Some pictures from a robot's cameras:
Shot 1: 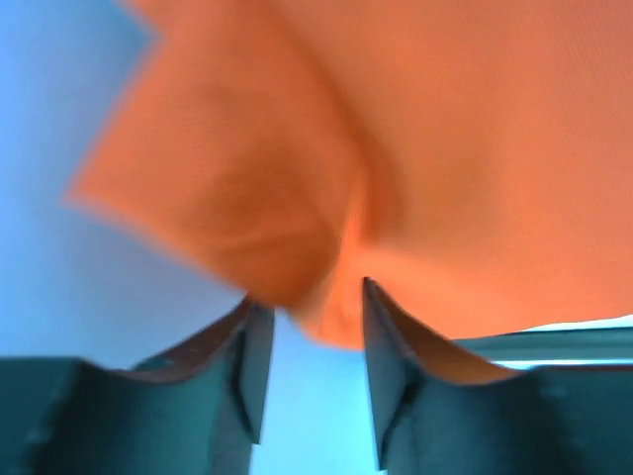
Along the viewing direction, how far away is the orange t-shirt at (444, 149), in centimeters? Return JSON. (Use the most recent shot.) {"answer_cm": 14.4}
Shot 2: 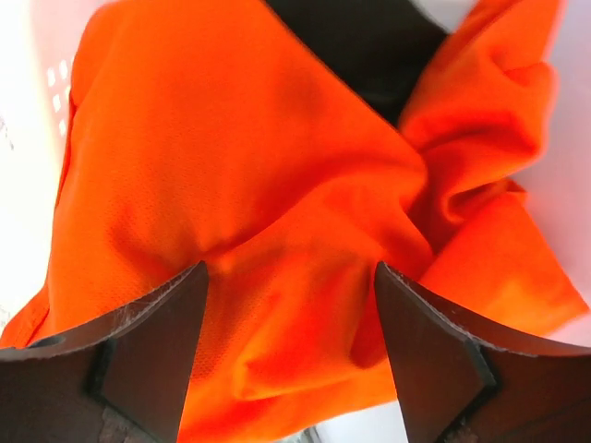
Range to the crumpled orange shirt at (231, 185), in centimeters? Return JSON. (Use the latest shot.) {"answer_cm": 15.0}
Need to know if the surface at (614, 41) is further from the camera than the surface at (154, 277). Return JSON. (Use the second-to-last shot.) {"answer": false}
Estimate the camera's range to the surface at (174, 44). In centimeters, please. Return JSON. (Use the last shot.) {"answer_cm": 13.7}
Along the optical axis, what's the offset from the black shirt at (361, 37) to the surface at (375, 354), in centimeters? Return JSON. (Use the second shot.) {"answer_cm": -2.9}
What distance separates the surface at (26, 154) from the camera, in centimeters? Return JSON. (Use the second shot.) {"answer_cm": 23.3}
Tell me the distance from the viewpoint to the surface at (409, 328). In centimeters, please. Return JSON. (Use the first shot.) {"answer_cm": 9.6}
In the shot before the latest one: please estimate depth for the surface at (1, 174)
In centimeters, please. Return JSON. {"answer_cm": 12.1}
